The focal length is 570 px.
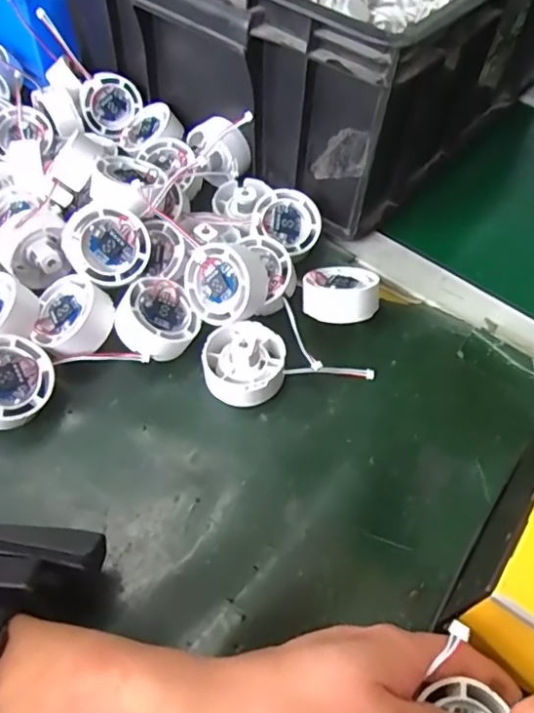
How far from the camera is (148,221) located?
407 mm

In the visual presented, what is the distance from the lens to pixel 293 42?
15.14 inches

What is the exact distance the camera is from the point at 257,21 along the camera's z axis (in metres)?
0.388

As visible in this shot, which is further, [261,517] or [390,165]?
[390,165]

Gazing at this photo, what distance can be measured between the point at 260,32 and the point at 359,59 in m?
0.076

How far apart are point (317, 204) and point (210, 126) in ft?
0.386

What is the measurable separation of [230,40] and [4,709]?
40.4cm

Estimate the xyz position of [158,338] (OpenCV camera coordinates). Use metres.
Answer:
(-0.071, -0.012, 0.372)

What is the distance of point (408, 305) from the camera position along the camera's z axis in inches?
17.07

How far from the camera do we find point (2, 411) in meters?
0.337

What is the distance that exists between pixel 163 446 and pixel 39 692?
0.158 meters

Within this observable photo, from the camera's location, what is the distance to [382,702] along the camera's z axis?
0.214 meters

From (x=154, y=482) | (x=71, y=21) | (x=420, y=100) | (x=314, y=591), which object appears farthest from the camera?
(x=71, y=21)

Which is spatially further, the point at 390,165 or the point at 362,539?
the point at 390,165

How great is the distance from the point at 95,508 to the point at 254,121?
1.020 feet

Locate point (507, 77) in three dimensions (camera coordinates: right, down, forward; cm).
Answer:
(24.9, -28.9, 58.4)

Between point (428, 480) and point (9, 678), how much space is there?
241mm

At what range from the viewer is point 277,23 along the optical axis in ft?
1.272

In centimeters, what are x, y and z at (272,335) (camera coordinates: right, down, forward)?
(0.4, -1.5, 39.5)

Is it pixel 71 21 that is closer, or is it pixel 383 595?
pixel 383 595

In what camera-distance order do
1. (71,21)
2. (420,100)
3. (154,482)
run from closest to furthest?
(154,482)
(420,100)
(71,21)

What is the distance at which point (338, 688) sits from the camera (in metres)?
0.214

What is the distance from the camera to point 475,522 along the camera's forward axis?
33.9 centimetres
